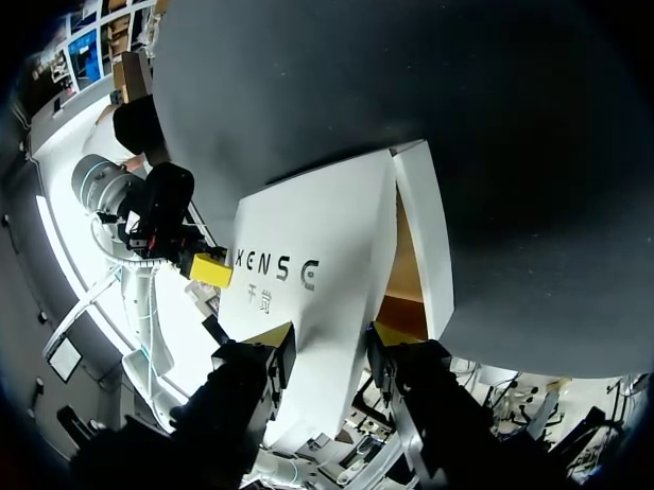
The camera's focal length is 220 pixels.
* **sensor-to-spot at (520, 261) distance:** 10 centimeters.
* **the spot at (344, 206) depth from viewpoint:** 11 centimeters.
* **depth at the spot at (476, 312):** 15 centimeters.
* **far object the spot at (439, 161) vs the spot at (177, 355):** The spot at (177, 355).
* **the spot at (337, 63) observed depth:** 11 centimeters.
